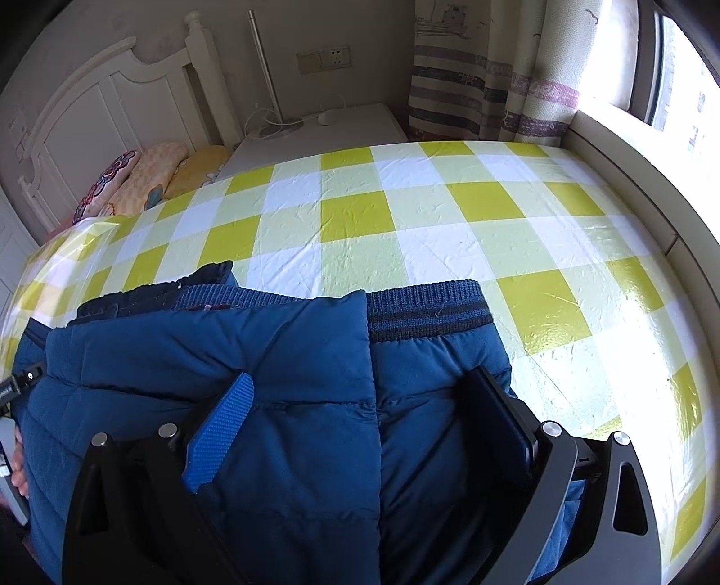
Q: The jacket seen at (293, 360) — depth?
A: From the lens, the jacket seen at (293, 360) is about 108 mm away.
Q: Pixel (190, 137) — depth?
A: From the lens, pixel (190, 137) is about 760 mm away.
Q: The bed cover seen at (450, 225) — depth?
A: From the lens, the bed cover seen at (450, 225) is about 185 mm away.
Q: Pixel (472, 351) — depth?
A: From the lens, pixel (472, 351) is about 107 mm away.
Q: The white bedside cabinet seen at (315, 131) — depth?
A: From the lens, the white bedside cabinet seen at (315, 131) is about 687 mm away.
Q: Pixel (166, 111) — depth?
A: From the lens, pixel (166, 111) is about 645 mm away.
